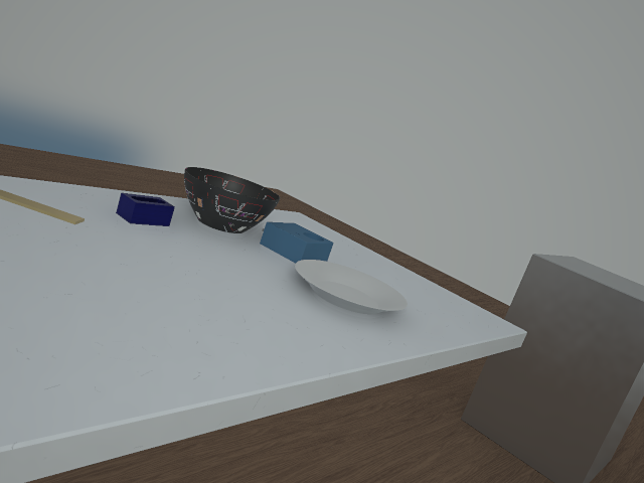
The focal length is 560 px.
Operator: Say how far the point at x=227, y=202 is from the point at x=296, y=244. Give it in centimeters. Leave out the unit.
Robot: 11.9
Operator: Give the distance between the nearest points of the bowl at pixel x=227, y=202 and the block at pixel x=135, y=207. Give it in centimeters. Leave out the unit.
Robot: 4.8
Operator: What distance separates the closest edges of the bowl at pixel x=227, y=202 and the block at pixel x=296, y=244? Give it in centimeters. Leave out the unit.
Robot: 1.2
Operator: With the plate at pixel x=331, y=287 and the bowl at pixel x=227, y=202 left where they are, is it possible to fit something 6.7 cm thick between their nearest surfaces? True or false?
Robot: True
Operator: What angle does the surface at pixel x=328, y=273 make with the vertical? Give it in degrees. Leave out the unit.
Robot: 61
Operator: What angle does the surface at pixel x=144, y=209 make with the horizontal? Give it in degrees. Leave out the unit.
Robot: 89
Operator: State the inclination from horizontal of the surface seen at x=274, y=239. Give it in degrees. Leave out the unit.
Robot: 90
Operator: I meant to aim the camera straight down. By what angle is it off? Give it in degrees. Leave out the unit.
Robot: 78
